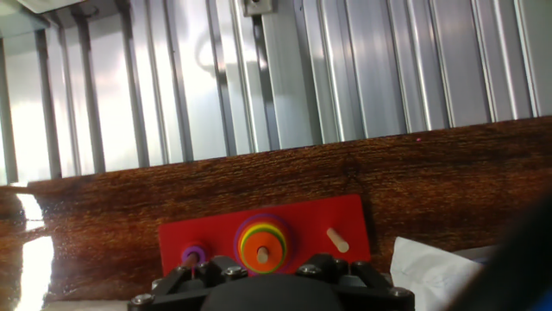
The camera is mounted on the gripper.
Input: Distance, the surface at <516, 160> to the surface at <102, 260> in cm? Just the number.
Output: 37.5
Input: Compute the depth of the surface at <432, 124> in camera coordinates. [cm] Just the number.
Output: 35.0
Input: What depth does the camera see the surface at <102, 260> at in cm? Just the number.
Output: 34.1
